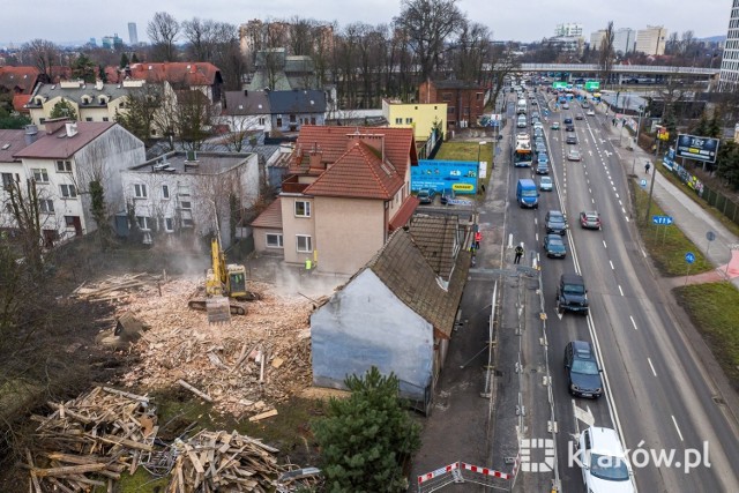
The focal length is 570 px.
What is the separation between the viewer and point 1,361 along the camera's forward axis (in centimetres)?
1855

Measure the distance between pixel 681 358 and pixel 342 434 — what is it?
18.1 metres

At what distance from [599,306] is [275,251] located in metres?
20.9

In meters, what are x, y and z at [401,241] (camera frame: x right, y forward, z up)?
(1.38, 24.69, 0.20)

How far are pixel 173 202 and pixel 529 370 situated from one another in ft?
89.3

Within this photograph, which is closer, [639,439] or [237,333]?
[639,439]

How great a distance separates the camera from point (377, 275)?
68.0 feet

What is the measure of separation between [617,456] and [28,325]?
21.1 meters

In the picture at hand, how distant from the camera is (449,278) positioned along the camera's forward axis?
1033 inches

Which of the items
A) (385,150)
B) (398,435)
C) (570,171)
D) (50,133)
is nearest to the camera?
(398,435)

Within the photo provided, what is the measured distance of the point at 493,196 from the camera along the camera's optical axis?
51281 millimetres

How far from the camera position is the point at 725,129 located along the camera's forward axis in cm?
7956

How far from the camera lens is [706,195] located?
49844 mm

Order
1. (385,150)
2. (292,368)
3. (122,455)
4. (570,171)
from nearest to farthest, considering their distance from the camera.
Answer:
(122,455)
(292,368)
(385,150)
(570,171)

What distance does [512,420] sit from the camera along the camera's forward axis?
2147 centimetres

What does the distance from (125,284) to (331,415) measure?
21087 mm

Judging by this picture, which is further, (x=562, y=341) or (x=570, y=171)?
(x=570, y=171)

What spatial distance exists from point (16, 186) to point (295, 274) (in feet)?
59.0

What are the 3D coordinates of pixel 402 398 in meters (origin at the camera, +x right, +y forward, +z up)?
(1.17, 20.14, -5.41)

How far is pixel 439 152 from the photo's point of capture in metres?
67.7

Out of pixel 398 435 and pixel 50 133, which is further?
pixel 50 133

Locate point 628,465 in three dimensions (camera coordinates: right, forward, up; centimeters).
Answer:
(842, 1844, -712)

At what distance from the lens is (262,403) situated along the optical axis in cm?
2208
